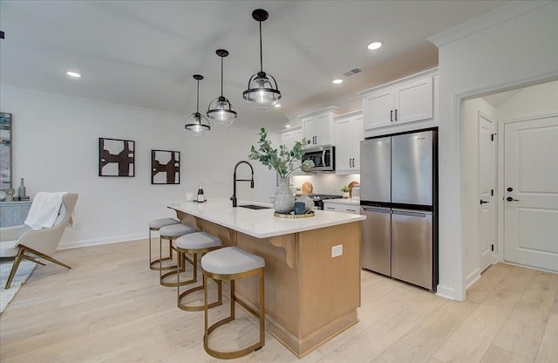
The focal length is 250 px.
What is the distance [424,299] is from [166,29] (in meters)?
3.76

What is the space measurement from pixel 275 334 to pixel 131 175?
4.51m

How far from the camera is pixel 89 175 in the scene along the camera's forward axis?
478 cm

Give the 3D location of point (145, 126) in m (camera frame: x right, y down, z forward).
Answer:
(-2.80, -1.16, 5.32)

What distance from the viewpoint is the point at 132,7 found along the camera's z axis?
7.22ft

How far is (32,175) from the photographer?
4301 millimetres

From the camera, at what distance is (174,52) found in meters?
2.96

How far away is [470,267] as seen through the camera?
2945 millimetres

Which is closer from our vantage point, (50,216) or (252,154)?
(252,154)

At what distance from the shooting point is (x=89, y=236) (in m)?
4.77

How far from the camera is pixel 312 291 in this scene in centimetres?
188

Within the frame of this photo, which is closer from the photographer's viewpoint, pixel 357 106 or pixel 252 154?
pixel 252 154

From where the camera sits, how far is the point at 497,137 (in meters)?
3.67

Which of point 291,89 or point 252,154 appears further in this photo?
point 291,89

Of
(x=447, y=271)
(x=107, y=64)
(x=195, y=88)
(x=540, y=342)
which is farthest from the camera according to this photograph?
(x=195, y=88)

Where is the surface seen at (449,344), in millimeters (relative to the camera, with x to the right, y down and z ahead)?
(1270, 1212, 1895)

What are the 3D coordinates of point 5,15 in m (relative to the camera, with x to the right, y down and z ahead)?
(-2.48, -1.50, 2.30)

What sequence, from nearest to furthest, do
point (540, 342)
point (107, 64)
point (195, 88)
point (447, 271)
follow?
point (540, 342) → point (447, 271) → point (107, 64) → point (195, 88)

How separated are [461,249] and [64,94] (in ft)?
20.8

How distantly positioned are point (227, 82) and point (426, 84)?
2.68m

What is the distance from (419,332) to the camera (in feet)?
6.73

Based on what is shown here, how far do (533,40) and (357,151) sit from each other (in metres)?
2.29

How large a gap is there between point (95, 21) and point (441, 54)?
3475 millimetres
